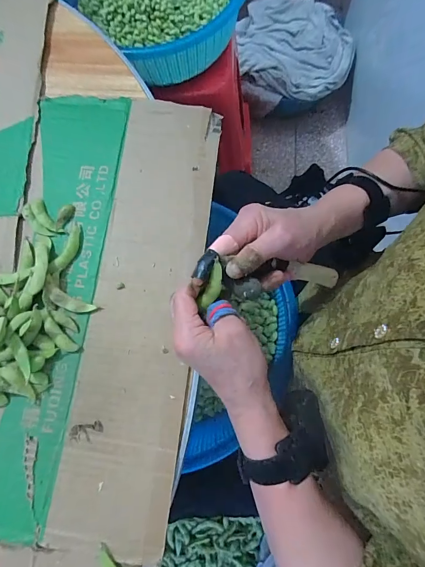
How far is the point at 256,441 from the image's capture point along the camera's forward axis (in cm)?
27.0

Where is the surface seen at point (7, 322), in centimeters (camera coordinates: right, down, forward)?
(-21.1, 4.0, 33.8)

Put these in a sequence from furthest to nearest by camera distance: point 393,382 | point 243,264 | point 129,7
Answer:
point 129,7 > point 243,264 > point 393,382

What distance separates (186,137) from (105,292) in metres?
0.21

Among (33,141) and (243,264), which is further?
(33,141)

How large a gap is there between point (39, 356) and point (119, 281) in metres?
0.11

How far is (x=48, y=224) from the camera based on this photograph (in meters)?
0.38

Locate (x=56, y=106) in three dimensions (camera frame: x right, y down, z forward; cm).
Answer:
(-20.1, -22.8, 42.4)

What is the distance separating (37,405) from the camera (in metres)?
0.34

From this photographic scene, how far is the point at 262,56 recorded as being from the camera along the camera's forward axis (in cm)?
107.8

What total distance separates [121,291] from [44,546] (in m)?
0.25

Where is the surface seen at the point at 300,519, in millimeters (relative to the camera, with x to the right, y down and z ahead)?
(70, 188, 263)

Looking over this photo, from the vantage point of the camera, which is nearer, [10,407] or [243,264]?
[243,264]

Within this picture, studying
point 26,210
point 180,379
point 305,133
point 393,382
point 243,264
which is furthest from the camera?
point 305,133

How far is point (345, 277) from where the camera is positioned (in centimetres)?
40.6

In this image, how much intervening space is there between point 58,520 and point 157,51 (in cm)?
72.0

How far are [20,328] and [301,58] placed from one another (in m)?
1.19

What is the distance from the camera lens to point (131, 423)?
330 mm

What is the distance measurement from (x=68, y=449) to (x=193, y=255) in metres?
0.23

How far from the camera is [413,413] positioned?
0.651ft

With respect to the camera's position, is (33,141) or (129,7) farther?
(129,7)

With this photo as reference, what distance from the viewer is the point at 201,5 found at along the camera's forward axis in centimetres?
73.2

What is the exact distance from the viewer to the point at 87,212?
386 mm
